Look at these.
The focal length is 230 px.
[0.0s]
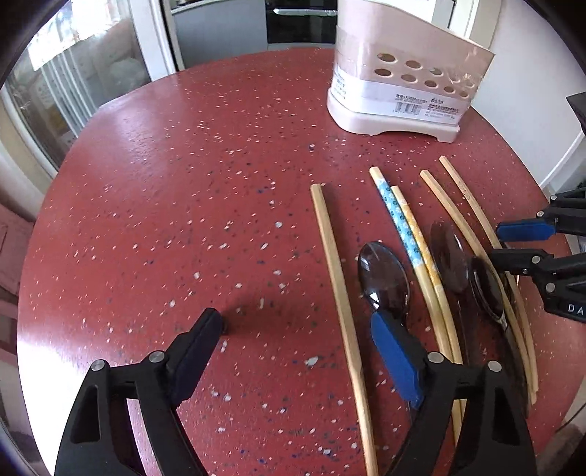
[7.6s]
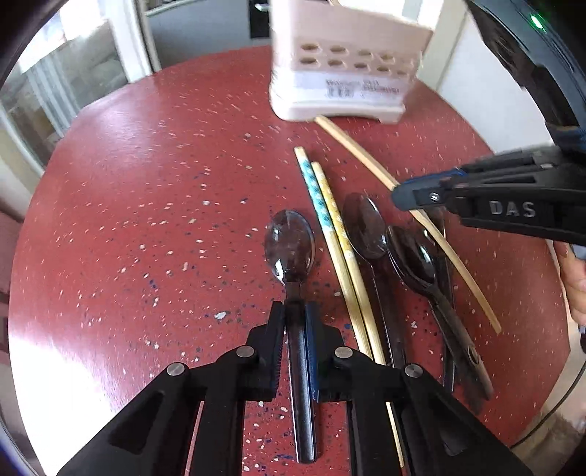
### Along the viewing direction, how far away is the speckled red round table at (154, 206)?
15.7 cm

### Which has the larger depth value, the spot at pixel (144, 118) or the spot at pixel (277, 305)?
the spot at pixel (144, 118)

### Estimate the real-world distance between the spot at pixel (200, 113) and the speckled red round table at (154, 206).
13.4 cm

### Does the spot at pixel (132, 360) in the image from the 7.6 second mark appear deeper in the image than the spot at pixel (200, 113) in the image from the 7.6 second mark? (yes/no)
no

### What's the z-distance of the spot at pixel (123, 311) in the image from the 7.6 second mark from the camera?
12.1 cm

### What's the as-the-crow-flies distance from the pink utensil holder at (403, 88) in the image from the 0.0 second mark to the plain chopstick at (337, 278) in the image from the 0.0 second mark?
16.8 cm

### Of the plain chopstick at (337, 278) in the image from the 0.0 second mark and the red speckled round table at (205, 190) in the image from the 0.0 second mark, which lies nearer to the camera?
the plain chopstick

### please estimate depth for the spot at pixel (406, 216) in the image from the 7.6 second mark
16.1 cm

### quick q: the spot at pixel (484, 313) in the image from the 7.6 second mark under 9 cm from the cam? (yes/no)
no

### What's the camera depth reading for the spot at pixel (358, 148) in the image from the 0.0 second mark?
17.8 cm

